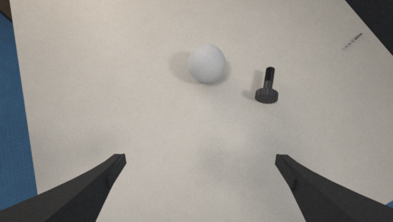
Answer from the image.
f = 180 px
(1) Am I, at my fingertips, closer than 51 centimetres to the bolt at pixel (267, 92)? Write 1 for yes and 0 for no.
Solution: 1
